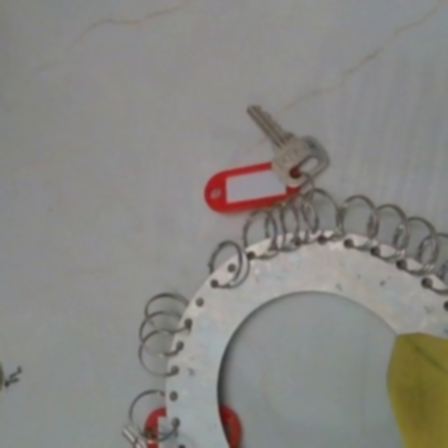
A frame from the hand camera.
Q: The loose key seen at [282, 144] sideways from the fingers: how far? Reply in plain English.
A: From here, 4 cm right.
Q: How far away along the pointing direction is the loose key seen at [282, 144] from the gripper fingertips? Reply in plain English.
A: Around 16 cm to go.
